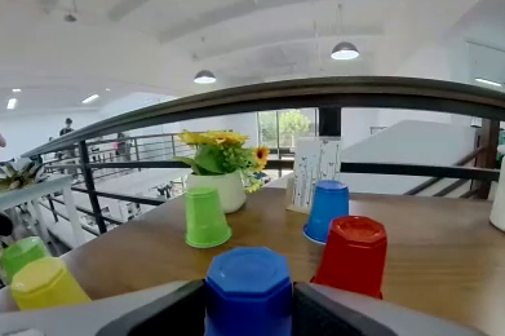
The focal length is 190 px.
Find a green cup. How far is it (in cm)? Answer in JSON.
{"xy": [208, 229], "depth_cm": 26.9}
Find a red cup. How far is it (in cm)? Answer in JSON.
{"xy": [351, 264], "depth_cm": 13.2}
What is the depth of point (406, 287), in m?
0.157
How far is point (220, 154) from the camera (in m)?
0.354
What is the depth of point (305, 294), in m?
0.090
